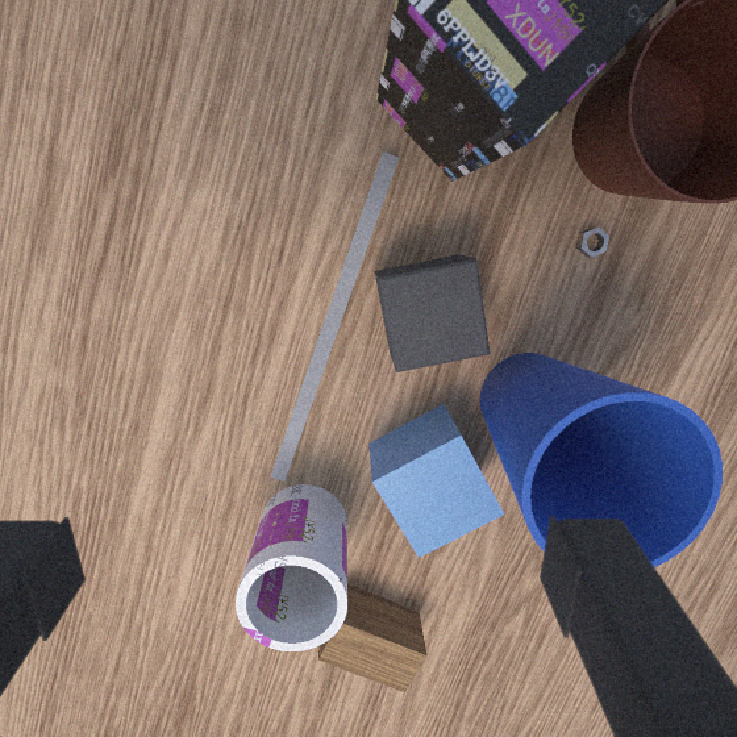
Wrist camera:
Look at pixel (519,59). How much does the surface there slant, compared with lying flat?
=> 0°
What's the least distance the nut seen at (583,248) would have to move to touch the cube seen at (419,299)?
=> 5.9 centimetres
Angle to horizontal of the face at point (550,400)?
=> 84°
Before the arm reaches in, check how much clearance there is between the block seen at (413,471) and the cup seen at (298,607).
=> 3.1 centimetres
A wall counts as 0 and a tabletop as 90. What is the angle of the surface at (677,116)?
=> 90°
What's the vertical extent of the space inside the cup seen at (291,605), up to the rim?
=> 6.6 centimetres
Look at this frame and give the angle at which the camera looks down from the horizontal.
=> 75°
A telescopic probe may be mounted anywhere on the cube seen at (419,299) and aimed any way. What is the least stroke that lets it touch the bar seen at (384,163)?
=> 0.7 centimetres
